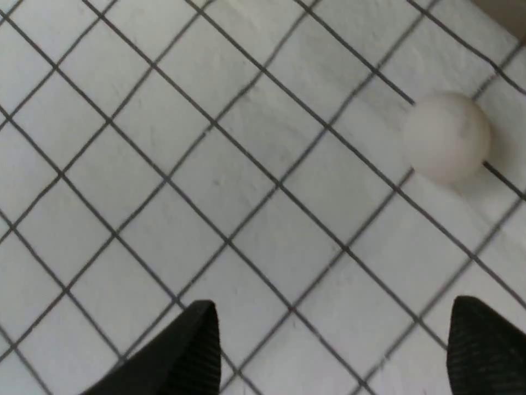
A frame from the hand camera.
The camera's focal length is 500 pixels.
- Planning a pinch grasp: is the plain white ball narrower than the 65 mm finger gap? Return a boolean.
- True
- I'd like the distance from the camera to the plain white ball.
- Roughly 223 mm from the viewpoint.
